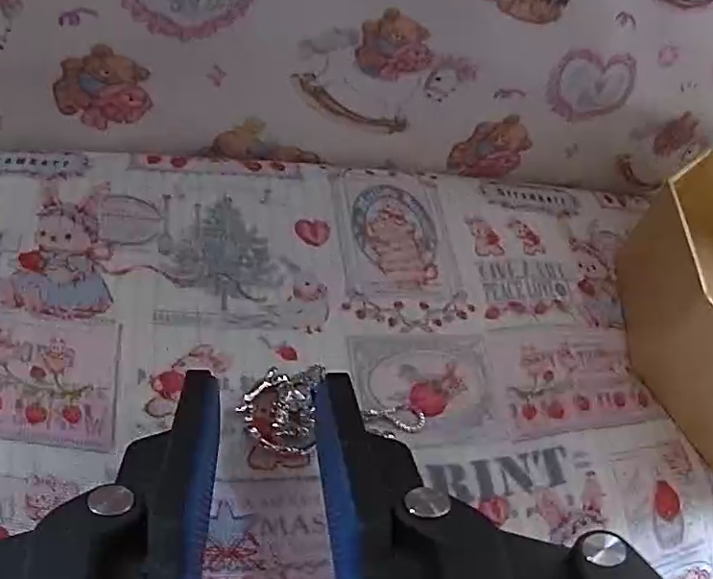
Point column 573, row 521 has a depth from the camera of 0.143 m.
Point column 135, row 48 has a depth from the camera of 0.142 m.
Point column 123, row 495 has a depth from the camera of 0.076 m.
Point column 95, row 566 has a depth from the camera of 0.062 m.
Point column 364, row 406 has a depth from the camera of 0.148 m.
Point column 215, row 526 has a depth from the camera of 0.120 m.
